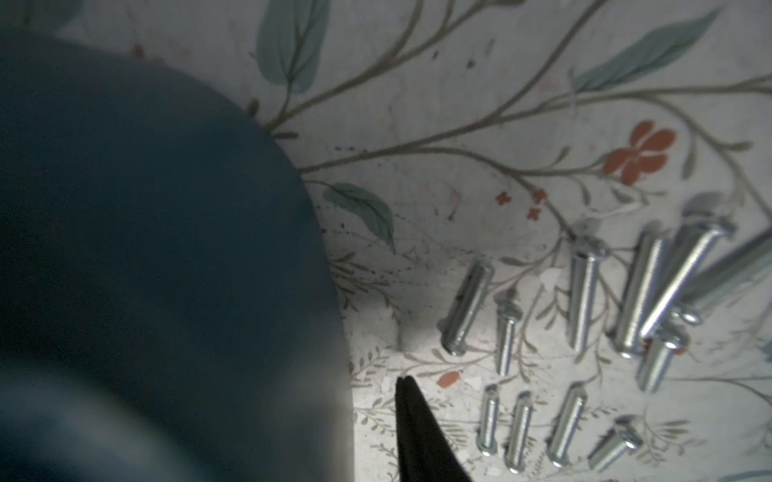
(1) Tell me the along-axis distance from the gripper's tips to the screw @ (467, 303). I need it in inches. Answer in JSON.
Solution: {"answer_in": 0.4}
